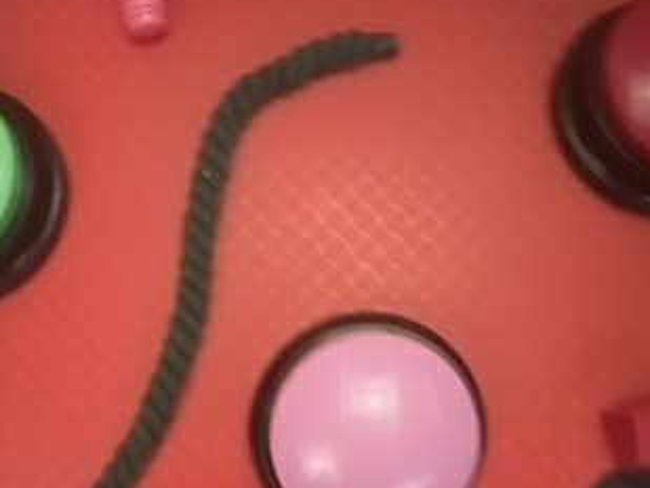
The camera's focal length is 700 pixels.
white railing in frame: NO
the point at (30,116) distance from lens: 27 centimetres
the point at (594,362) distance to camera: 27 centimetres
